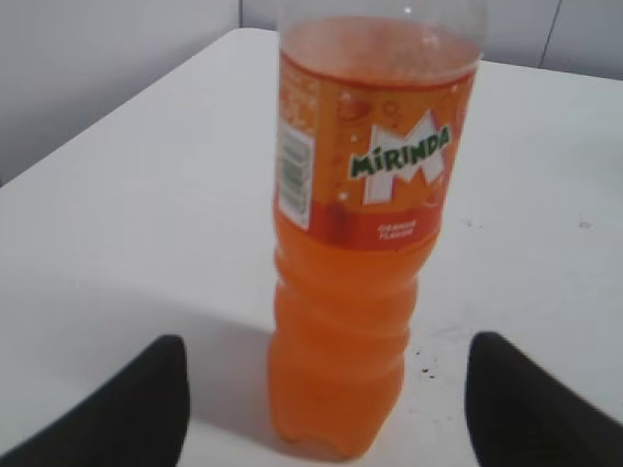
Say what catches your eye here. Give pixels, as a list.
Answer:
- bottle (365, 244)

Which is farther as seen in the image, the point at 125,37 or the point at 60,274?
the point at 125,37

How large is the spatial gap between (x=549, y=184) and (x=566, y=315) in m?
0.117

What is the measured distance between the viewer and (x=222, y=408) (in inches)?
8.04

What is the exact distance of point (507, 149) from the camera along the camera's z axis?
37.3 centimetres

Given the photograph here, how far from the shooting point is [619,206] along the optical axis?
12.79 inches

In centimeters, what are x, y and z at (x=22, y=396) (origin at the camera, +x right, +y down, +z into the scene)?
(-10.6, 5.9, 20.3)

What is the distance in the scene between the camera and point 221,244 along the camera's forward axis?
0.278m

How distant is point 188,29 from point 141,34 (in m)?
0.069

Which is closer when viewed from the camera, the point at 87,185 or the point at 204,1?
the point at 87,185

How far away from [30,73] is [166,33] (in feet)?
0.506

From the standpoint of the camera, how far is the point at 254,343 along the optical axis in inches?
9.02

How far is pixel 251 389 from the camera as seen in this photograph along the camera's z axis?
0.212m

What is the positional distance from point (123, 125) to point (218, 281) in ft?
0.570

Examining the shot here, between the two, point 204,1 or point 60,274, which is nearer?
point 60,274

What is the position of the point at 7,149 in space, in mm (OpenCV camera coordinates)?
(-223, -61, 399)

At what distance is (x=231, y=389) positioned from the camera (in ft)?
0.692

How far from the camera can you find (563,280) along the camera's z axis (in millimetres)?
269
